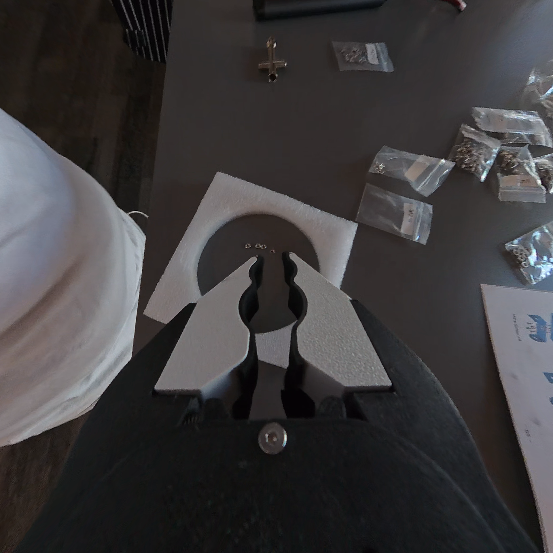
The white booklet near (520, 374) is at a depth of 173 millimeters.
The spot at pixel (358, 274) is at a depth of 184 millimeters.
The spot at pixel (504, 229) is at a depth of 209 millimeters.
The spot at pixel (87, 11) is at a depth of 1667 millimeters.
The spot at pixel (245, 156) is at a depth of 201 millimeters.
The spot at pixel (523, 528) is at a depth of 149 millimeters.
